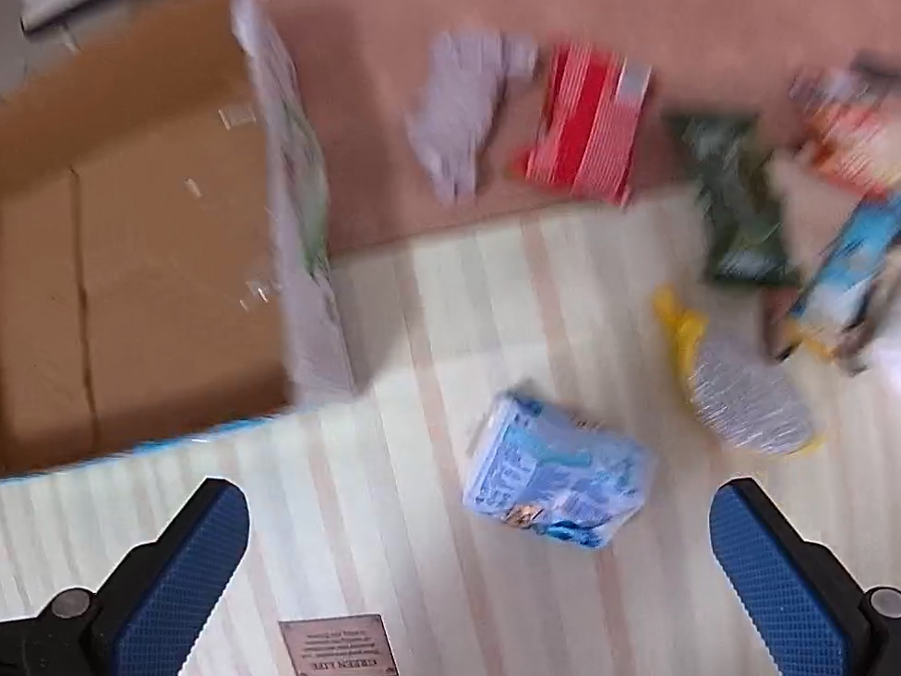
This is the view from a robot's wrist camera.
Would the red pack at <598, 90> be on the left or right hand side of a person looking over the camera's shoulder? right
Would shoving the cardboard box at <115, 266> leftward bring it closer to the middle of the picture? no
